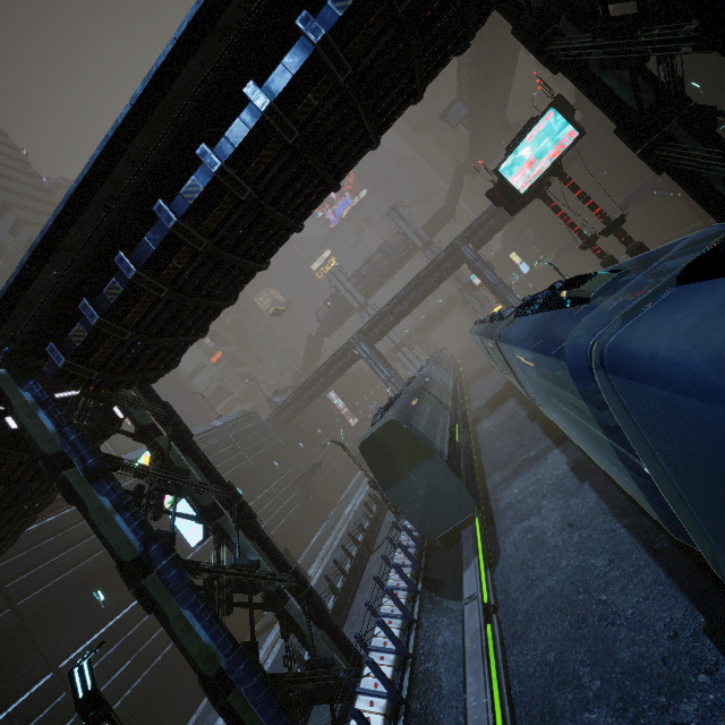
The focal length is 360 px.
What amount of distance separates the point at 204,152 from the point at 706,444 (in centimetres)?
816

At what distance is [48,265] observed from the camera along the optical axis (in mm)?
7332

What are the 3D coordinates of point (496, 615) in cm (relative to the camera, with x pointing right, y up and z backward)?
(371, -701, -1003)

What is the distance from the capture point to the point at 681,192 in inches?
1006

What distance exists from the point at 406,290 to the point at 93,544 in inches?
1163

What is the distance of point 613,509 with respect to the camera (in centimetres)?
1043

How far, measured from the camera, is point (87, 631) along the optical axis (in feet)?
54.8

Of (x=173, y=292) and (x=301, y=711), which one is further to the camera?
(x=301, y=711)

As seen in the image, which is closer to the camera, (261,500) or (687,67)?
(687,67)

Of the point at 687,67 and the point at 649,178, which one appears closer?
the point at 687,67

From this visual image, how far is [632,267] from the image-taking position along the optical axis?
30531mm

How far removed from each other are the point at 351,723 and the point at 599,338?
31.3 feet

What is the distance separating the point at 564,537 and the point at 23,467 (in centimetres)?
1506

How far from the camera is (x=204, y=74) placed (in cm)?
648

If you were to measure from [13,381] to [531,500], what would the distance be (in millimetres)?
16291

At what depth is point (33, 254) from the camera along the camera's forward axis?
22.8 ft

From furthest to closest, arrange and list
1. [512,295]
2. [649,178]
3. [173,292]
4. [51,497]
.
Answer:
[512,295] → [649,178] → [51,497] → [173,292]

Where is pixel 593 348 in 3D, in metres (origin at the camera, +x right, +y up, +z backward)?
(2.53, 0.16, -3.98)

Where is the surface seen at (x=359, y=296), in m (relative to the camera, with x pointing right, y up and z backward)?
(-0.47, 11.05, -60.47)

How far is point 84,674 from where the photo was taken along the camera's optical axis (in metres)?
6.30

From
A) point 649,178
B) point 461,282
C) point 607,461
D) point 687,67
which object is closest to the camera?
point 607,461

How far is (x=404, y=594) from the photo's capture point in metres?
11.8

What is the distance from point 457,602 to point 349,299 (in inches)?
2082
